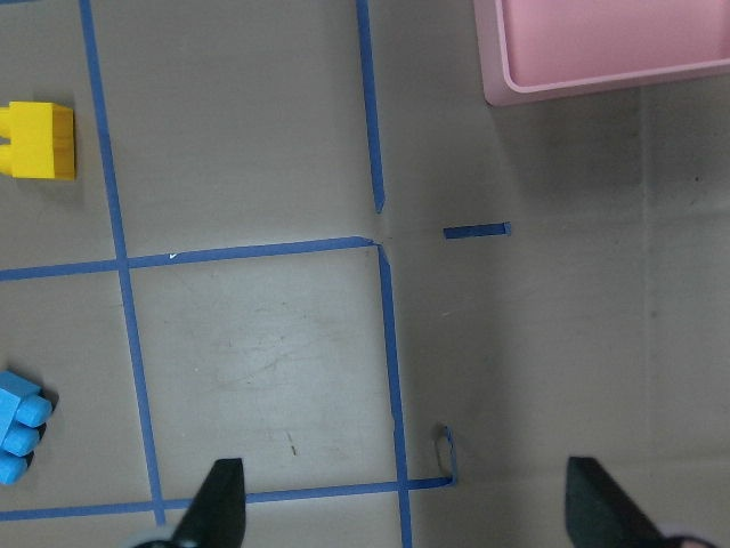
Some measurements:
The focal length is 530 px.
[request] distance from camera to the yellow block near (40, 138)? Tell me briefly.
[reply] Somewhere near 44.3 centimeters.
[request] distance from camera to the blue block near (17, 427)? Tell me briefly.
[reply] About 48.2 centimeters from the camera.
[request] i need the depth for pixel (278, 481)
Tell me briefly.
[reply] About 51.3 centimeters.
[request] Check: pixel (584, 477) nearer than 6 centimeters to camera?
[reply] no
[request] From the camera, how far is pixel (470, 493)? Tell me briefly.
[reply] Roughly 51.2 centimeters from the viewpoint.
